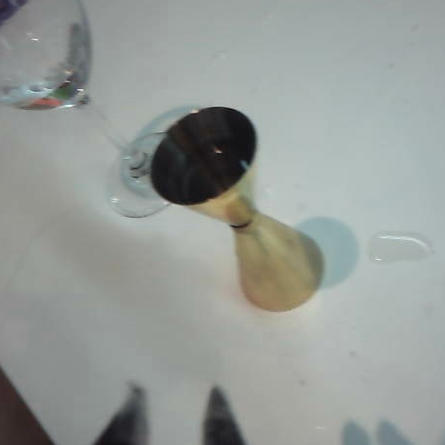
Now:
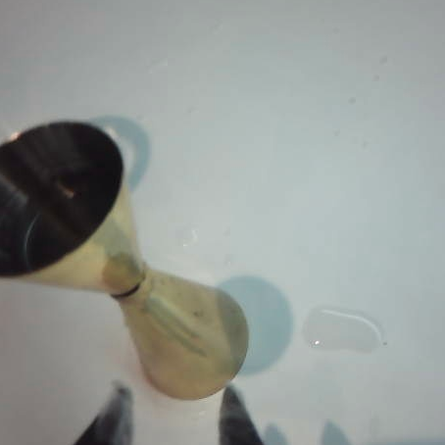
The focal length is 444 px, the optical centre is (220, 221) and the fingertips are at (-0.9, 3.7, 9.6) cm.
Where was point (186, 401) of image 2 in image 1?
[279, 312]
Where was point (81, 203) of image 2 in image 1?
[222, 160]
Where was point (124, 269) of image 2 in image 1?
[245, 206]
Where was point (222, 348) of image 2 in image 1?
[306, 269]
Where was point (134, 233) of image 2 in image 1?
[255, 180]
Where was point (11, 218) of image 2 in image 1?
[178, 169]
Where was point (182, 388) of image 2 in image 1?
[276, 302]
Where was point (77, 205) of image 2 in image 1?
[219, 161]
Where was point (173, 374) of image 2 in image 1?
[270, 289]
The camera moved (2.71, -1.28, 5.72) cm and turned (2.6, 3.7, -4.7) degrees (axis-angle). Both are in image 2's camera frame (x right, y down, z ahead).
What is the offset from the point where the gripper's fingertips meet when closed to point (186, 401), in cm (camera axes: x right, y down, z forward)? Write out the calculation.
Same point in image 1: (279, 312)
Lens distortion: small
With the camera's turn undone = (279, 312) rotated by (-2.6, -3.7, 4.7) degrees = (242, 336)
Parallax in y = 336 − 401 = -65 px
Pixels from centre = 336 − 221 = 115 px
Depth = (focal length × move down − pixels from centre × move ahead) / parallax = (444 × (-1.28) − 115 × 5.72) / (-65) = (-568.32 − 657.8) / (-65) = -1226.12 / (-65) = 18.9 cm
Right of the camera = (x − centre x) × depth / focal length = (186 − 220) × 18.9 / 444 = -1.4 cm
Down from the camera = (y − centre y) × depth / focal length = (401 − 221) × 18.9 / 444 = 7.7 cm
Offset = (right, down, depth) − fingertips = (-1.4, 7.7, 18.9) − (-0.9, 3.7, 9.6) = (-0.5, 4.0, 9.3) cm
Between the fingers? no
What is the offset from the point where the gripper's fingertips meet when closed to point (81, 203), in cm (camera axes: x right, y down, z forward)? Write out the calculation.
Same point in image 1: (222, 160)
Lens distortion: small
With the camera's turn undone = (222, 160) rotated by (-2.6, -3.7, 4.7) degrees = (198, 180)
Parallax in x = 198 − 81 = 117 px
Pixels from centre = 198 − 220 = -22 px
Depth = (focal length × move right − pixels from centre × move ahead) / parallax = (444 × 2.71 − (-22) × 5.72) / 117 = (1203.24 − (-125.84)) / 117 = 1329.08 / 117 = 11.4 cm
Right of the camera = (x − centre x) × depth / focal length = (81 − 220) × 11.4 / 444 = -3.6 cm
Down from the camera = (y − centre y) × depth / focal length = (203 − 221) × 11.4 / 444 = -0.5 cm
Offset = (right, down, depth) − fingertips = (-3.6, -0.5, 11.4) − (-0.9, 3.7, 9.6) = (-2.7, -4.2, 1.8) cm
Between the fingers? no
